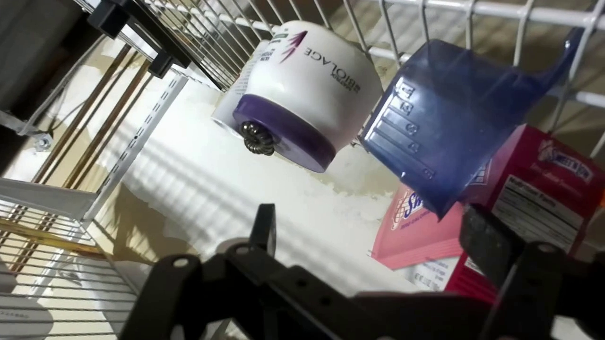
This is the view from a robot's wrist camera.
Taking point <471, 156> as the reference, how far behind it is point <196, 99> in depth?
57.5 cm
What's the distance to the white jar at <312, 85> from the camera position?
24.6 cm
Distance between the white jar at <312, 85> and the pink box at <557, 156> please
16.5 cm
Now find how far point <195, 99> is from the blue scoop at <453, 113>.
66.6 cm
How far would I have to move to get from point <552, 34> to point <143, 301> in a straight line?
54.6 cm
